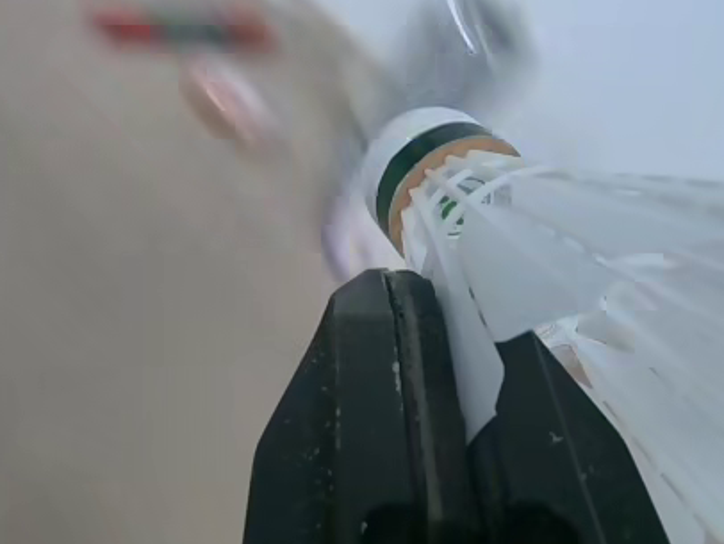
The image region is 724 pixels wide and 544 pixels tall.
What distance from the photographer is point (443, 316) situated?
76 mm

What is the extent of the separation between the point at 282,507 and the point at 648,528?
0.031 metres

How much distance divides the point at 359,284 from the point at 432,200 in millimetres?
26

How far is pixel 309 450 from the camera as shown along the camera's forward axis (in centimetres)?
6.3

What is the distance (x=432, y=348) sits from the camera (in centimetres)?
7.1

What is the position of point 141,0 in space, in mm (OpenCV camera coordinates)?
(-117, -144, 359)

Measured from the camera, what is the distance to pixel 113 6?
0.346 meters

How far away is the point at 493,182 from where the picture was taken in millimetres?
98

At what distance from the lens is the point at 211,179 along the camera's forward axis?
0.277m

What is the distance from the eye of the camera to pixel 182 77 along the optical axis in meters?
0.322

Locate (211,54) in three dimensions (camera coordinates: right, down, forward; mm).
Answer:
(-76, -110, 345)

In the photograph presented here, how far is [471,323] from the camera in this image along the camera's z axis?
0.074 m

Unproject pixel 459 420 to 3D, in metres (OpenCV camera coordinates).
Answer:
(0.009, 0.014, 0.066)

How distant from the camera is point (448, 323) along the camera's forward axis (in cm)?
7.5
